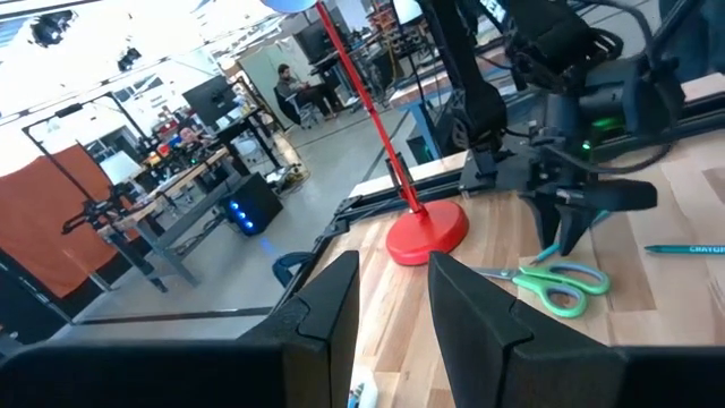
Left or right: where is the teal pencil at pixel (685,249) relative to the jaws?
Right.
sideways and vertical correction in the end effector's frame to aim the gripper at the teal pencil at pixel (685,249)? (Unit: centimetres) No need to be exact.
34 cm to the right, then 12 cm down.
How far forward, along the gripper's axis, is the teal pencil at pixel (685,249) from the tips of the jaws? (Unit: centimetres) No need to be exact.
26 cm.
